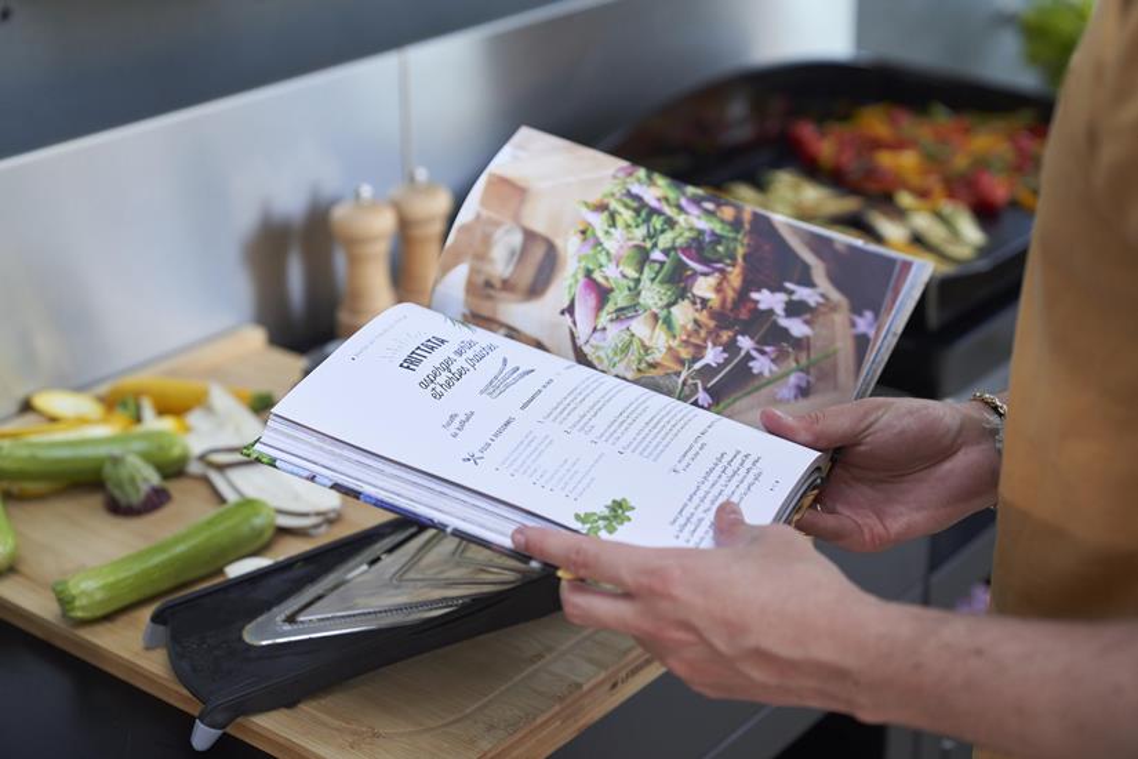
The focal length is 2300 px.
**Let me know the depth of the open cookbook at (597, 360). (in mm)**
about 1253 mm

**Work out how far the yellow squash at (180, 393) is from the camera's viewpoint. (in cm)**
about 156.5 cm

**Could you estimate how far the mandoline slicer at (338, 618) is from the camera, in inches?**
about 50.1 in

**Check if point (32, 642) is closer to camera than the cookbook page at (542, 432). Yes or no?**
no

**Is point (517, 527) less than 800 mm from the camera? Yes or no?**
no

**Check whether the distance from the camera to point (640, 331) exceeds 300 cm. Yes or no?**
no

